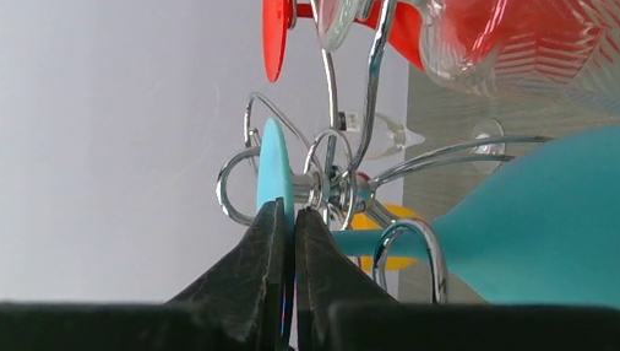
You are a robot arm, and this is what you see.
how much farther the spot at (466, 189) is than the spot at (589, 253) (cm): 55.7
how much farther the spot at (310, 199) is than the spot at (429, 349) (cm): 20.1
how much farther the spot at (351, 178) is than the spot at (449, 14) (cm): 5.7
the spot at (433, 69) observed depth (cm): 19.8
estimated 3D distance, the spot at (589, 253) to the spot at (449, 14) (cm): 8.7
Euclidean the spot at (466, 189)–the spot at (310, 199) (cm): 49.8
